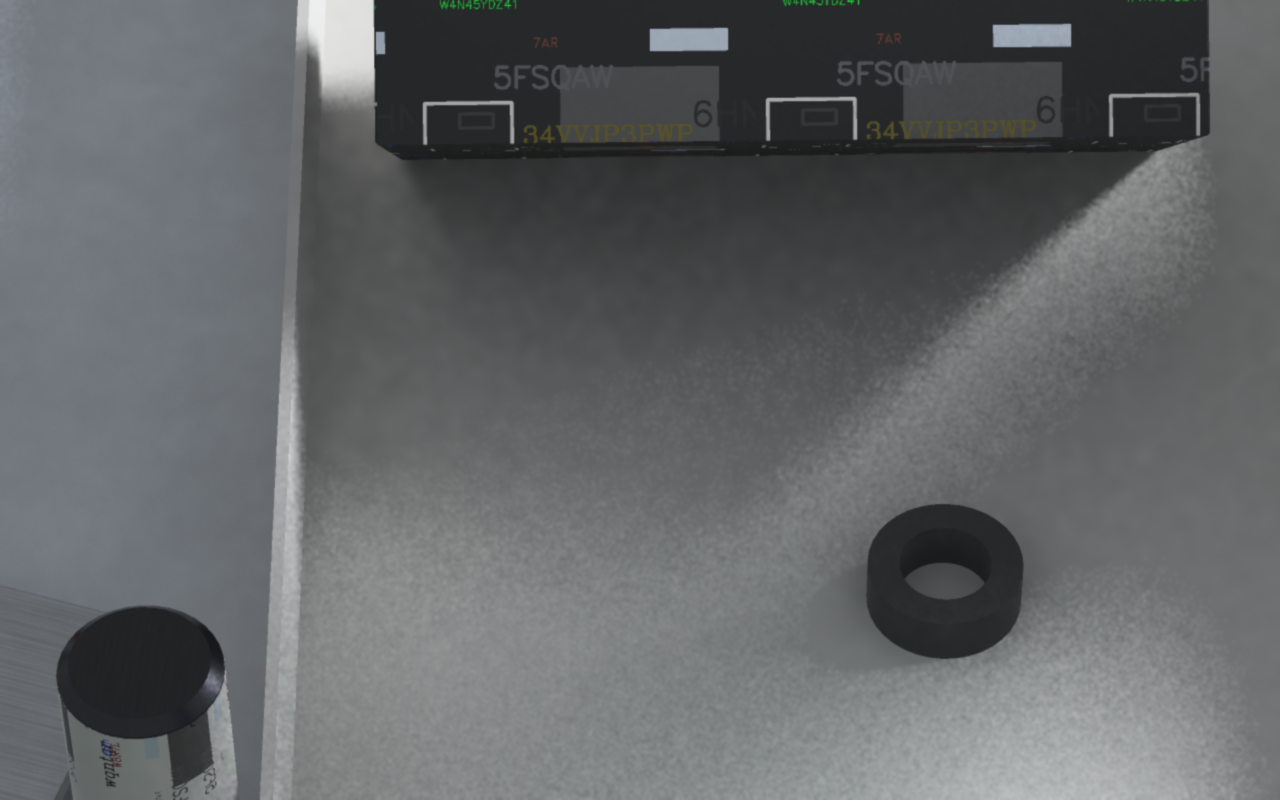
* **the box located at column 787, row 77 observed depth (cm):** 186
* **the spot at column 1278, row 21 camera distance (cm):** 209
* **direct distance the box located at column 787, row 77–the spot at column 906, row 307 (cm):** 16
* **the spot at column 61, row 621 z distance from camera (cm):** 189
